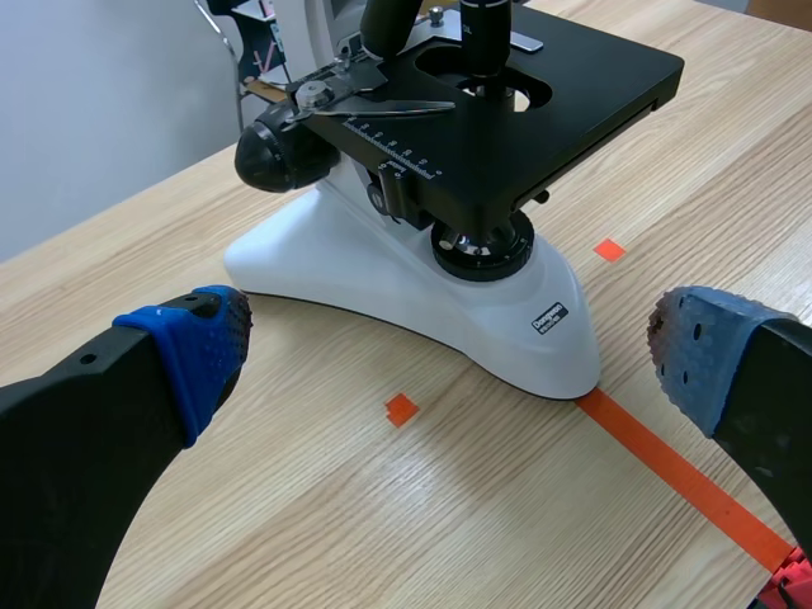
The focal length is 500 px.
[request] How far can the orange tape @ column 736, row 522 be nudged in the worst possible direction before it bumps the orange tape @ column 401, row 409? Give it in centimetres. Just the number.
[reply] 10.6
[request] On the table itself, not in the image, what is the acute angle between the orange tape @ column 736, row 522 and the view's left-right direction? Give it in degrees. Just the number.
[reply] 52
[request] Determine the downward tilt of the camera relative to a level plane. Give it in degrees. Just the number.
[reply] 51
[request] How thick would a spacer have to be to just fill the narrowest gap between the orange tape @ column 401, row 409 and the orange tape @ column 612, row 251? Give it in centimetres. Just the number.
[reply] 19.6
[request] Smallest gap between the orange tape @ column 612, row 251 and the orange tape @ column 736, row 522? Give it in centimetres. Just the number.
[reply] 12.1
